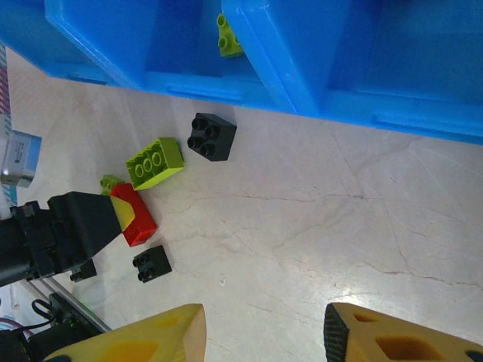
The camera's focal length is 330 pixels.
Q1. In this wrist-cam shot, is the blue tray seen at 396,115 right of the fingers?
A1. yes

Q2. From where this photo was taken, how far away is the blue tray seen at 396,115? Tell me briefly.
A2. Approximately 147 mm.

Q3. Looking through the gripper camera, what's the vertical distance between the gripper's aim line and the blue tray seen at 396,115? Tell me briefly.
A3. Approximately 42 mm up.

